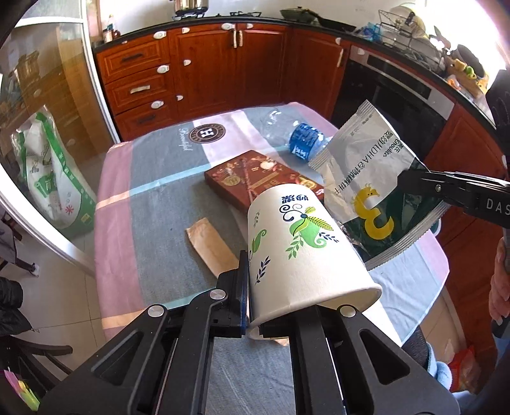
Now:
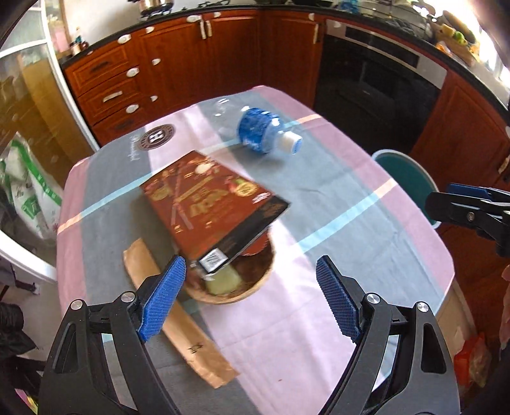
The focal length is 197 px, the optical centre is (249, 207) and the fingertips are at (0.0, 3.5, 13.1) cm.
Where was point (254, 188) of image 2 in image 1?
[314, 185]
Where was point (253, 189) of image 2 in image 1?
[314, 185]
